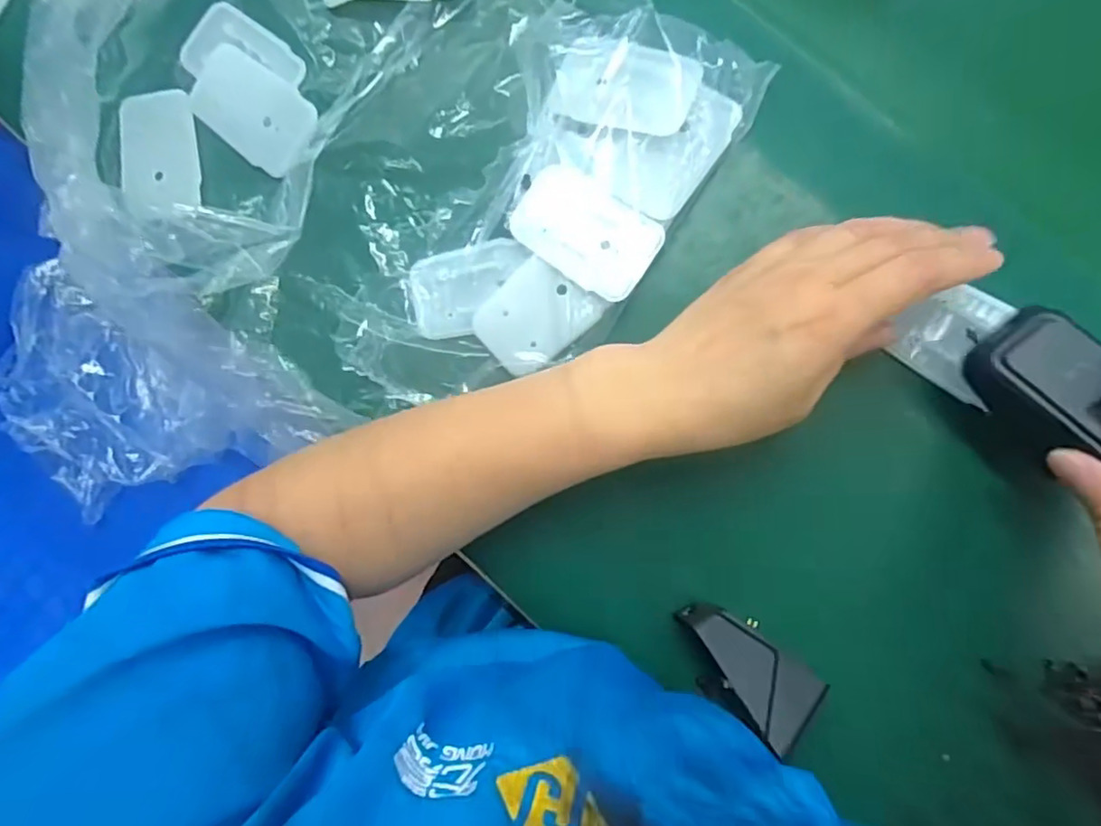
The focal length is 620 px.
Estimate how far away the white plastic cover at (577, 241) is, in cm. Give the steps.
Edges: (526, 191), (644, 274)
Physical size ~ 7.0 cm
Apparent size = sqrt((644 - 526)**2 + (274 - 191)**2) = 144 px
Distance from the camera = focal length * physical size / apparent size = 620 * 7.0 / 144 = 30.1 cm
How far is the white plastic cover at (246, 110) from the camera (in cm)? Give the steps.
Edges: (199, 75), (306, 147)
Physical size ~ 7.0 cm
Apparent size = sqrt((306 - 199)**2 + (147 - 75)**2) = 129 px
Distance from the camera = focal length * physical size / apparent size = 620 * 7.0 / 129 = 33.6 cm
